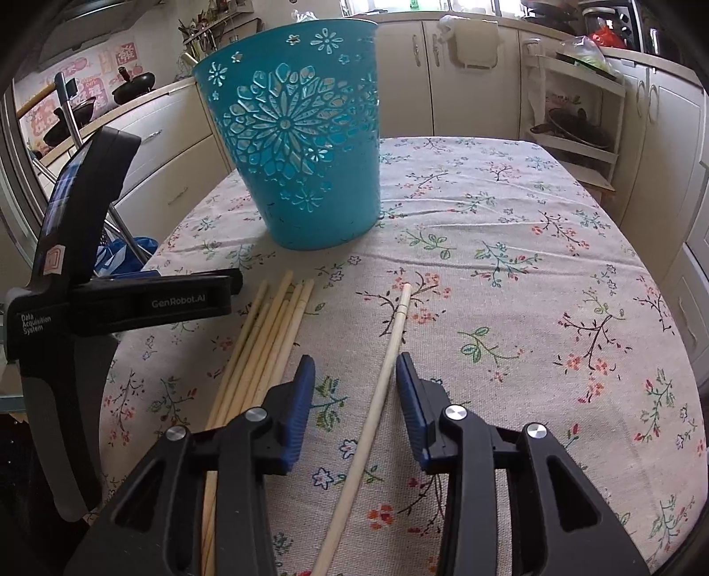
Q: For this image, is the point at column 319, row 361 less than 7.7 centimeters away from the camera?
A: No.
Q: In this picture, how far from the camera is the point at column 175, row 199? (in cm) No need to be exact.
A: 103 centimeters.
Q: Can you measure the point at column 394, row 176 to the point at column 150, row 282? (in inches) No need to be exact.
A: ~10 inches
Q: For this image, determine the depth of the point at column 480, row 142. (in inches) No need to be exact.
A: I'd estimate 12 inches.
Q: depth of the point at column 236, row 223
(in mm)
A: Roughly 260 millimeters from the viewpoint.
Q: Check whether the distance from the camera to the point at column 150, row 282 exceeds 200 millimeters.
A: No.
